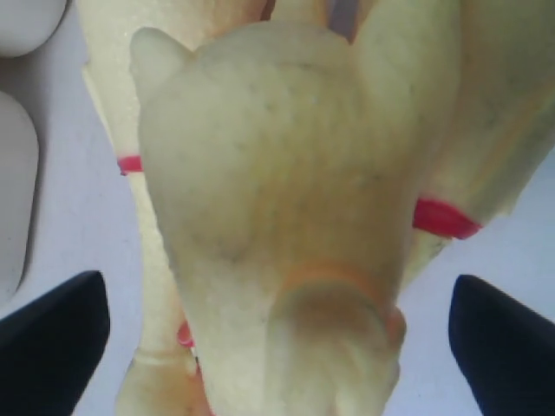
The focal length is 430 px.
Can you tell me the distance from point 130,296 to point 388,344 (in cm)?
18.8

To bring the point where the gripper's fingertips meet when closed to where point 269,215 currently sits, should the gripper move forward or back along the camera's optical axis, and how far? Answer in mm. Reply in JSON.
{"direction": "back", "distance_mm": 21}

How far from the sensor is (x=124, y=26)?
17.5 cm

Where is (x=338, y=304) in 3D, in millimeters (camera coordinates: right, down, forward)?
(15, 28, 102)

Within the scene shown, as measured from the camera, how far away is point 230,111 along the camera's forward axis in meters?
0.097

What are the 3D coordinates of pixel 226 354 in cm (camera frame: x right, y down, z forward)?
(-1.3, 4.4, 11.3)

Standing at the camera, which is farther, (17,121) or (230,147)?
(17,121)

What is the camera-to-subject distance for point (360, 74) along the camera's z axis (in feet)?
0.347

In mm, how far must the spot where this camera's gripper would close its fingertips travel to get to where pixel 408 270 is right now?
60

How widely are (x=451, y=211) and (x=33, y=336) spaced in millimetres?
125

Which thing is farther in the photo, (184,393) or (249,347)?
(184,393)

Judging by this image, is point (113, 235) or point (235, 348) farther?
point (113, 235)

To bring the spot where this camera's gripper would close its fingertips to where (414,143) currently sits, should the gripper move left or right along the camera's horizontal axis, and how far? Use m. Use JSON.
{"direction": "right", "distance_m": 0.033}

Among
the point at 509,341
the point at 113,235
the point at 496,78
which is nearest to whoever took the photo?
the point at 509,341

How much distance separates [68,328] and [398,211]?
8.3 cm

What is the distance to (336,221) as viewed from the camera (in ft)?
0.333

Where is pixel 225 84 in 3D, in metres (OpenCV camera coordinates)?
(-0.012, -0.024, 0.098)

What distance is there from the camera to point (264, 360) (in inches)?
4.25

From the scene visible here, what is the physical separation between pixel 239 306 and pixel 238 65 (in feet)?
0.191

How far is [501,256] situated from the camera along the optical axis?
0.603ft

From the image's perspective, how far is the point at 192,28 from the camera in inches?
6.95

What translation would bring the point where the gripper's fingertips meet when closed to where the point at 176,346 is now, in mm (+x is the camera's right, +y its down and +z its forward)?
(-48, 41, 79)

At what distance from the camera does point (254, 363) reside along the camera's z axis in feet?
0.360

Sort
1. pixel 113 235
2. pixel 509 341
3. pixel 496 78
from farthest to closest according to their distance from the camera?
pixel 113 235 → pixel 496 78 → pixel 509 341

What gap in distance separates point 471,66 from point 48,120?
0.264 metres

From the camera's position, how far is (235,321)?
0.354 feet

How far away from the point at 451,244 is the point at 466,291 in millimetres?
87
